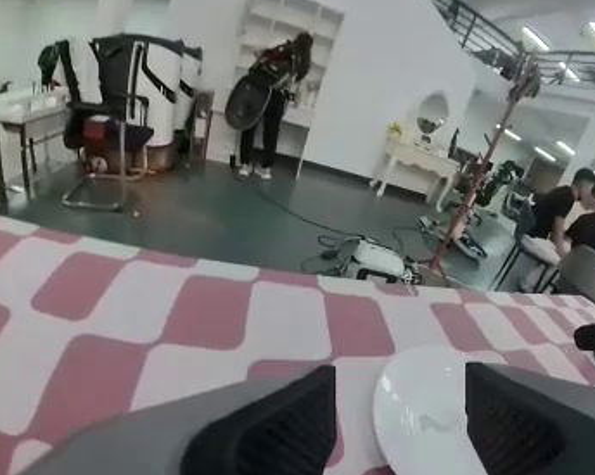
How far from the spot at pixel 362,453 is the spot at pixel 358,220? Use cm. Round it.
Close to 232 cm.
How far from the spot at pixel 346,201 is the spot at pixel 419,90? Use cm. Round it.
Close to 185 cm.
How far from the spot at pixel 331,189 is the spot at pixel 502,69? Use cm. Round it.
Close to 507 cm.
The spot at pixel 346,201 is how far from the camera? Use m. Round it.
Its depth is about 2.75 m.
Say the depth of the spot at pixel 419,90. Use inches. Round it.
Approximately 114 in.
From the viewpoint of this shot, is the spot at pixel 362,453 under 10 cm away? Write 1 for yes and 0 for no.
0
